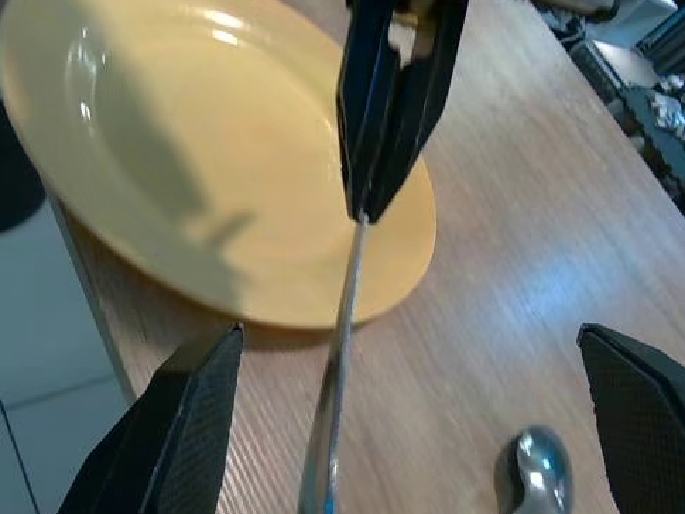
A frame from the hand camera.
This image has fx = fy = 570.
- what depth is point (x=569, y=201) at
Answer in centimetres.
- That's 44.3 cm.
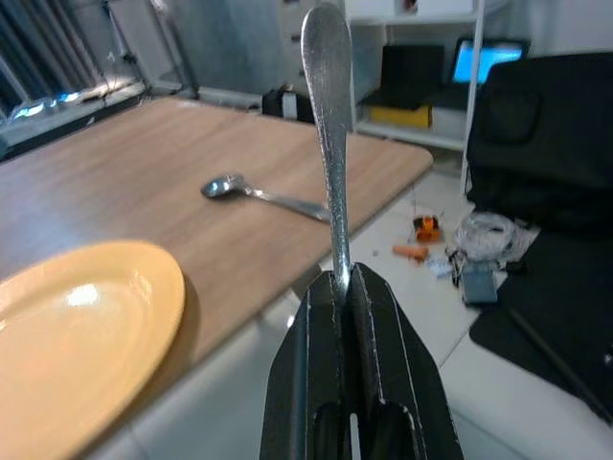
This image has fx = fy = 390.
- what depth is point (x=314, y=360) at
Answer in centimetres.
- That's 7.0 cm.
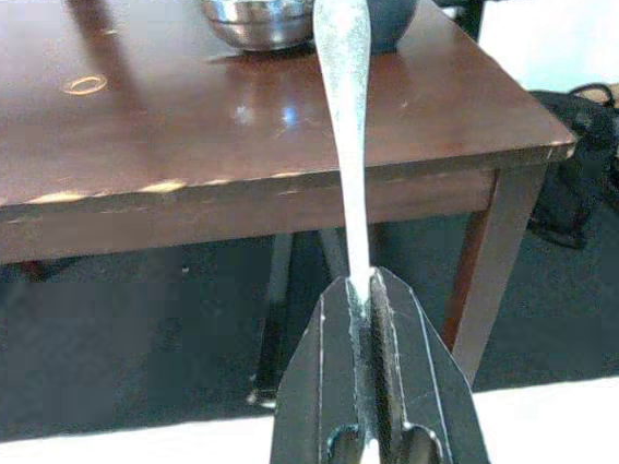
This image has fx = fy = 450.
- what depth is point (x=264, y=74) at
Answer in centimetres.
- That's 46.0 cm.
